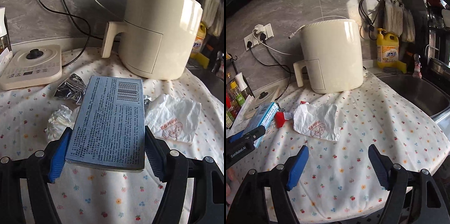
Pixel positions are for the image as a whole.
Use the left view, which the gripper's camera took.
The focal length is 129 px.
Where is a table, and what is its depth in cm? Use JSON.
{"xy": [1, 129], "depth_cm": 17.1}
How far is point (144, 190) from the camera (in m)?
0.134
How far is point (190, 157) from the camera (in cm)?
17.1
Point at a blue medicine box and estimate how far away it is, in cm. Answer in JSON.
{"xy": [108, 121], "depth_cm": 11.1}
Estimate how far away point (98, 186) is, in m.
0.135
